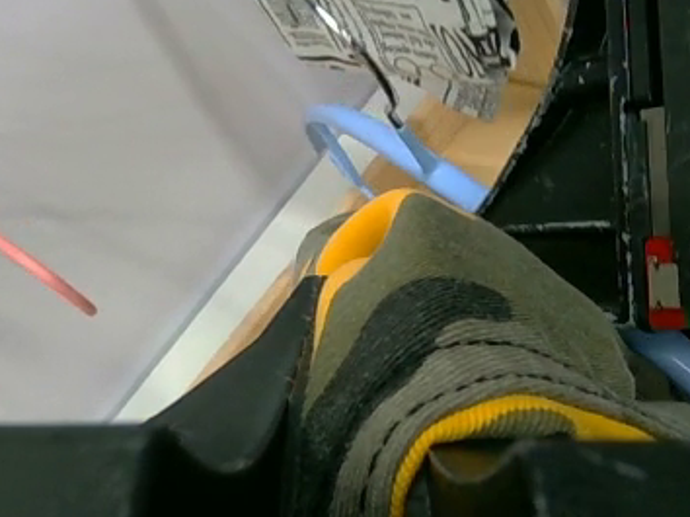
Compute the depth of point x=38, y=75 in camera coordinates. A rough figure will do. Approximately 64 centimetres
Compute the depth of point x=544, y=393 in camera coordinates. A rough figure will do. Approximately 9 centimetres
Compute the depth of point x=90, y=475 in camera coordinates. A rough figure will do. Approximately 3 centimetres
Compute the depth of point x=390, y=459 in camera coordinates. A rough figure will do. Approximately 7 centimetres
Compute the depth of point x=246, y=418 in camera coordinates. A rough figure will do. Approximately 8 centimetres
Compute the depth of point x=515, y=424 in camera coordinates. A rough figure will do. Approximately 8 centimetres
